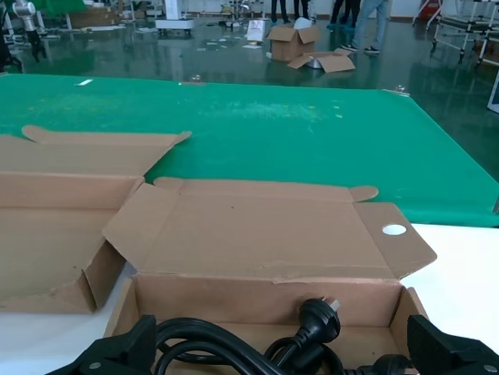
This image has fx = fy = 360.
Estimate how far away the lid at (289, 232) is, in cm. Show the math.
True span ≈ 31.6 cm
Endpoints: (108, 224), (420, 238)
Span in pixels = √((420 − 108)² + (238 − 224)²) = 312 px
Depth = focal length × true span / span in pixels = 360 × 31.6 / 312 = 36.5 cm
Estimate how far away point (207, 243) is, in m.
0.36
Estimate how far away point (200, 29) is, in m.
6.09
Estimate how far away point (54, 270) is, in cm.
37.6
